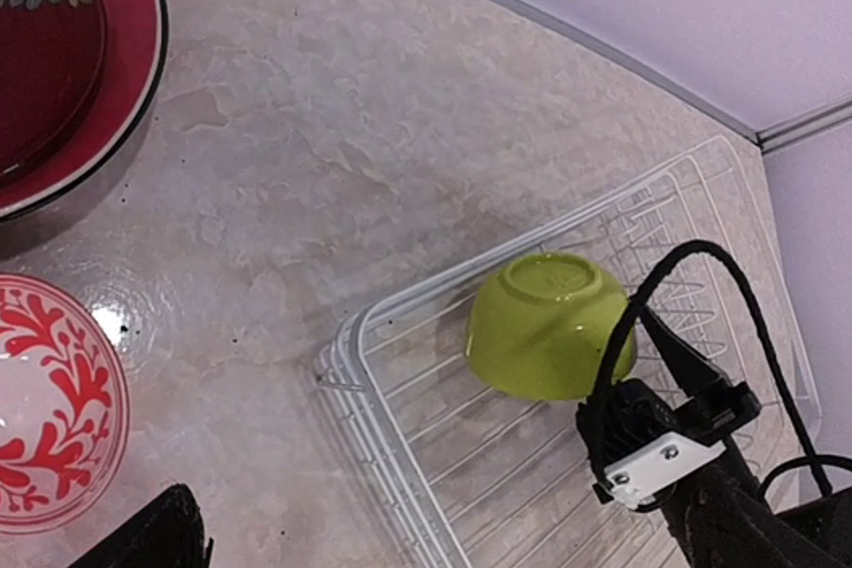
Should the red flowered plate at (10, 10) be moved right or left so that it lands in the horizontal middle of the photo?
right

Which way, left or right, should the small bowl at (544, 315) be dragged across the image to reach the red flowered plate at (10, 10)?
left

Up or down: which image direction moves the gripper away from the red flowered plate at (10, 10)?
down

